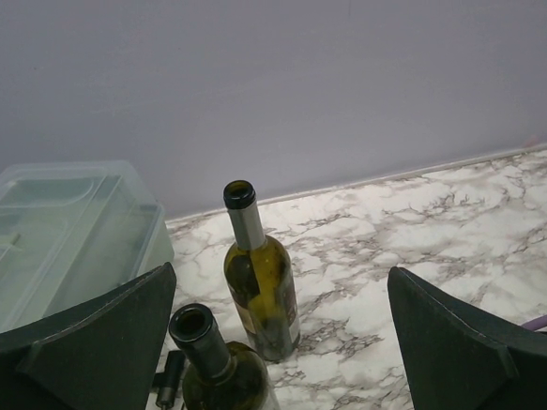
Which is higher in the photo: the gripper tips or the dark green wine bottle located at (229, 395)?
The gripper tips
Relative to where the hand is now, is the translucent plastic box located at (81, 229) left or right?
Left
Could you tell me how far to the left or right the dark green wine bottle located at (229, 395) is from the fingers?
Left 4.7 cm
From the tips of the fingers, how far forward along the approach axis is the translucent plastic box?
~19.4 cm
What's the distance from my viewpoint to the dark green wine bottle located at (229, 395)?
~28.9 cm
